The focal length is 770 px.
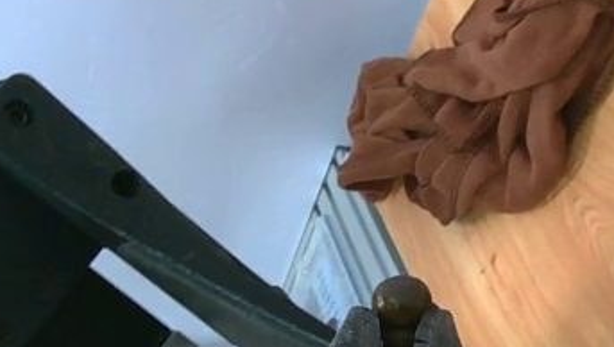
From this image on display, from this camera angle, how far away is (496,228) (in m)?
0.51

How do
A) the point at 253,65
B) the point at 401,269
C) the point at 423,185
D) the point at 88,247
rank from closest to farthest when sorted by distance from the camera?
the point at 88,247 → the point at 423,185 → the point at 401,269 → the point at 253,65

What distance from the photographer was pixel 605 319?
40.2cm

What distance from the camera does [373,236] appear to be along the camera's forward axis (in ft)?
2.22

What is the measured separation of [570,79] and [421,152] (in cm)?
12.0

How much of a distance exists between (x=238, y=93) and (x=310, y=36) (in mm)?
82

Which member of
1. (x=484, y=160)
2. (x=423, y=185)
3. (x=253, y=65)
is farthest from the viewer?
(x=253, y=65)

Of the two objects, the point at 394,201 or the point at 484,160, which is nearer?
the point at 484,160

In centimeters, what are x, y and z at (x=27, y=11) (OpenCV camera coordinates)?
(-20.4, -11.9, 62.6)

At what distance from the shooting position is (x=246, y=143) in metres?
0.75

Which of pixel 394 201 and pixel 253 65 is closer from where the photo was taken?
pixel 394 201

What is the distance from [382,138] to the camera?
0.57 meters

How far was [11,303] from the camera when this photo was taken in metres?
0.20

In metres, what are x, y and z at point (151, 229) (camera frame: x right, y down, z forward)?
(-0.038, 0.015, 0.205)

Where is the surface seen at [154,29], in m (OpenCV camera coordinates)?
(-0.117, -0.114, 0.655)

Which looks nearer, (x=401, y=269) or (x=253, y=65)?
(x=401, y=269)

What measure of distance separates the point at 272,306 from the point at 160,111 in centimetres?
53.4

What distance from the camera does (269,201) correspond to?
0.80 metres

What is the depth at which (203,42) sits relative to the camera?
67.1cm

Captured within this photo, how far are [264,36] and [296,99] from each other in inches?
2.85

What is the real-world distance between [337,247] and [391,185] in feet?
0.43

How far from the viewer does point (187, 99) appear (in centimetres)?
70.3

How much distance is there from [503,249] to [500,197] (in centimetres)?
4.3
